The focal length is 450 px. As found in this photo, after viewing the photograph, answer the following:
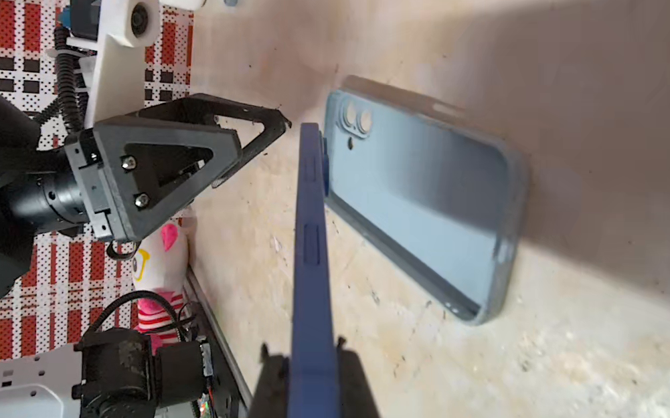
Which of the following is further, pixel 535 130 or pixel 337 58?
pixel 337 58

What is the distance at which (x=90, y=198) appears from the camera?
0.26 m

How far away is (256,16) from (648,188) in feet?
1.25

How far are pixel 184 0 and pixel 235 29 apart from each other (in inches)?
6.73

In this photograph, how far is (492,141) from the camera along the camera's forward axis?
7.28 inches

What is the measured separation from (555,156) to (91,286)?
0.82 meters

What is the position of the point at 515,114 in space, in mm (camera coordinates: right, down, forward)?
(71, -36, 178)

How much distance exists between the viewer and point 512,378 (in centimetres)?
19.2

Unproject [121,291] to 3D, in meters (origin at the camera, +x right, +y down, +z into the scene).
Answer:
(-0.384, 0.133, 0.818)

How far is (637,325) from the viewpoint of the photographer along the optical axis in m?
0.15

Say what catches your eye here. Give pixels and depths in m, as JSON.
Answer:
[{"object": "phone", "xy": [310, 242], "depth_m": 0.110}, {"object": "case", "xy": [417, 195], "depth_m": 0.232}]

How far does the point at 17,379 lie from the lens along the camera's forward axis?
0.46 m

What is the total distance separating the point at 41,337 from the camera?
78.1 centimetres

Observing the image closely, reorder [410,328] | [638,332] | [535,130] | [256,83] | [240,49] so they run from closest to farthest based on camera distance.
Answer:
[638,332] < [535,130] < [410,328] < [256,83] < [240,49]

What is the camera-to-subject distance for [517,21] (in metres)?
0.17

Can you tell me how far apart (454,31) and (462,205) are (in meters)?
0.07

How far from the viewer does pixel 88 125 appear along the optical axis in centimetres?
25.1
